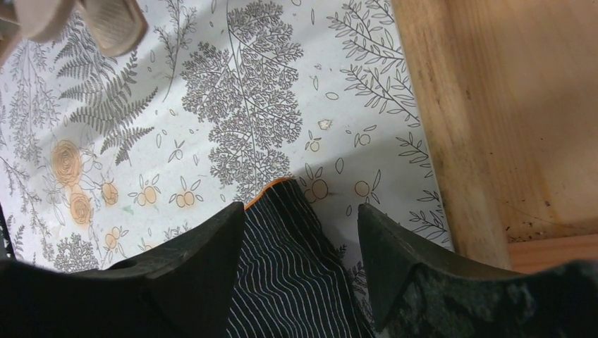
point [554, 249] further than 31 centimeters from cam
a. Yes b. No
Answer: b
Determine whether point [110, 48] is positioned at a distance of less than 20 centimeters from the camera.
a. Yes b. No
Answer: a
What's the camera depth reading for point [474, 131]?
a. 5.6 centimeters b. 10.0 centimeters
Answer: b
Please estimate how far point [474, 131] lies from point [398, 104].
a. 13.3 centimeters b. 6.1 centimeters c. 9.0 centimeters
Answer: b
depth of point [499, 32]
a. 13.6 centimeters b. 19.3 centimeters
Answer: a
In this image, is point [401, 174] over 40 centimeters away from the camera?
a. Yes b. No
Answer: b
